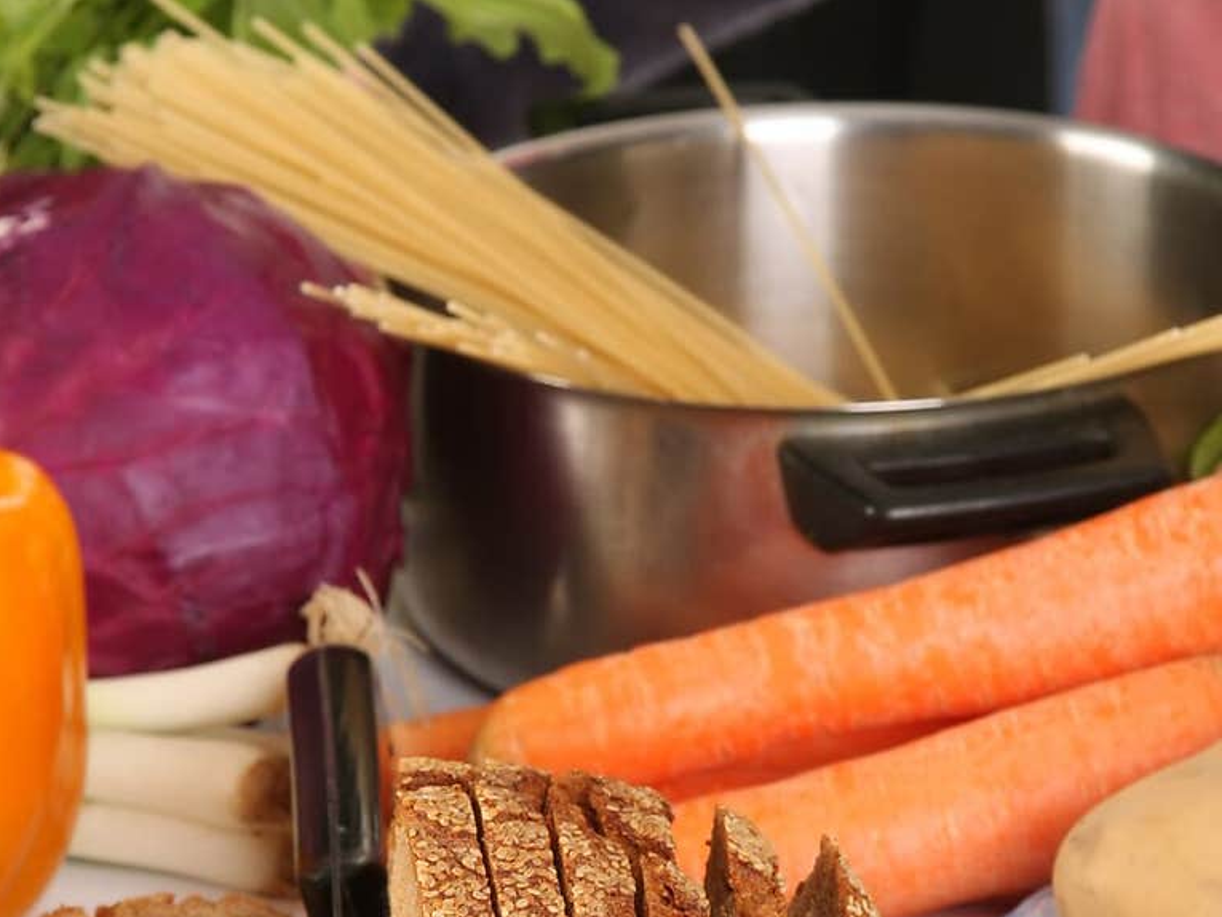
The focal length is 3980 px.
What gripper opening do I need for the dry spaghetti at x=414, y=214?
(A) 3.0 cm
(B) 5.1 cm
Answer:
(B) 5.1 cm
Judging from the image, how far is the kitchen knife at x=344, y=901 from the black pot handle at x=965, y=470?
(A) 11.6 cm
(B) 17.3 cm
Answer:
(B) 17.3 cm
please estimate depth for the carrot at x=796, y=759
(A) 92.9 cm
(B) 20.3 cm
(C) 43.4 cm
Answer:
(A) 92.9 cm
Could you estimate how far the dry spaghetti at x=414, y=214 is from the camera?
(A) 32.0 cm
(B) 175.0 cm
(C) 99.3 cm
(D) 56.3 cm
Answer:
(C) 99.3 cm
